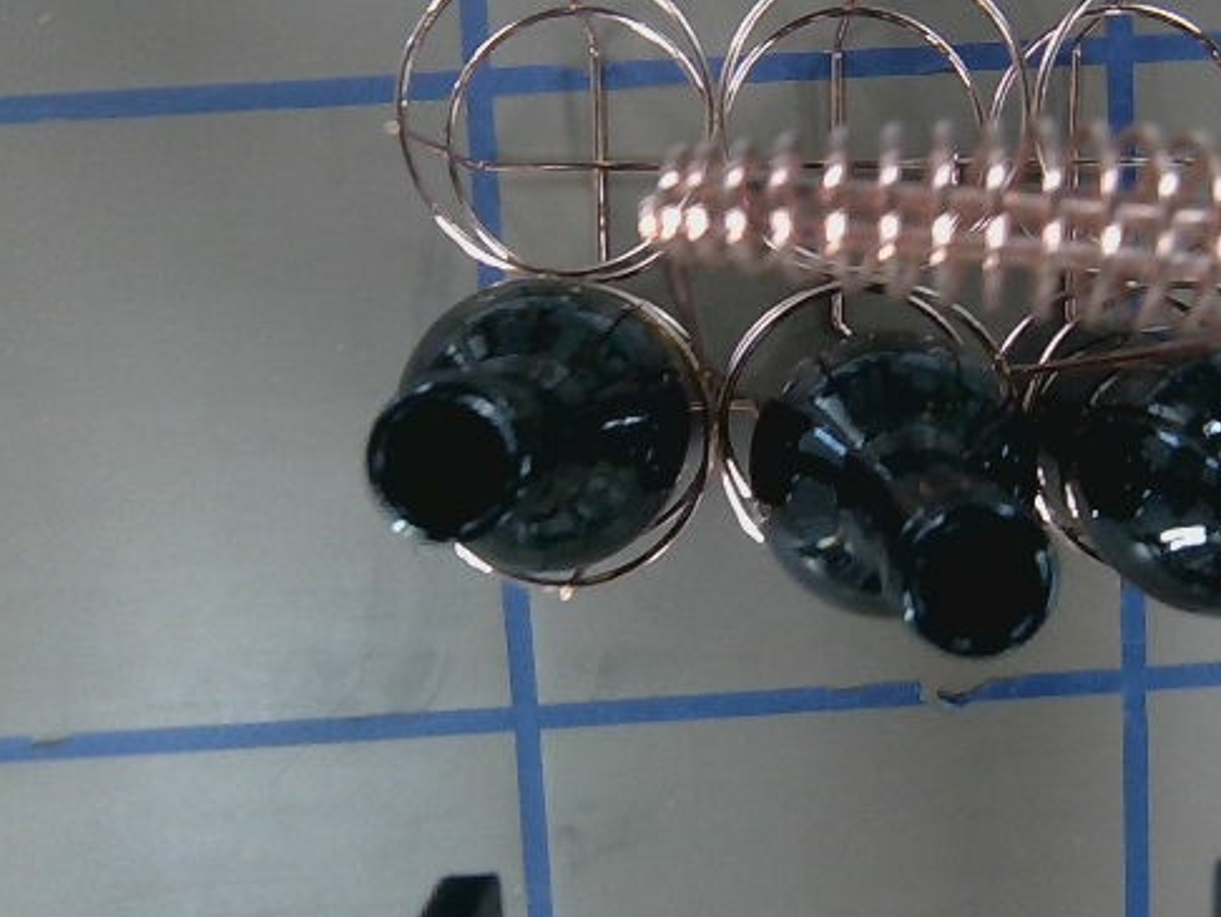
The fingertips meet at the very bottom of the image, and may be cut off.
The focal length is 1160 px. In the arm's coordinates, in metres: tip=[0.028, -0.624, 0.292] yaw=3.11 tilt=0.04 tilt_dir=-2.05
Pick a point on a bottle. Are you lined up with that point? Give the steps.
Bottle: pixel (533, 438)
Spot straight below the gripper: (784, 574)
Gap right in the picture ≈ -0.049 m
Gap up in the picture ≈ 0.061 m
Picture right, in the arm's axes = (cos(yaw), sin(yaw)) = (cos(3.11), sin(3.11)) = (-1.000, 0.032)
Picture up, in the arm's axes = (-sin(yaw), cos(yaw)) = (-0.032, -1.000)
Move = gap right * picture right + gap up * picture up = -0.049 * (-1.000, 0.032) + 0.061 * (-0.032, -1.000) = (0.047, -0.063) m
Goal = tip + move = (0.028, -0.624) + (0.047, -0.063) = (0.075, -0.687) m
Length of the move = sqrt(0.047^2 + (-0.063)^2) = 0.079 m
Lined up (within 0.02 m)? 0.079 >= 0.02, so no
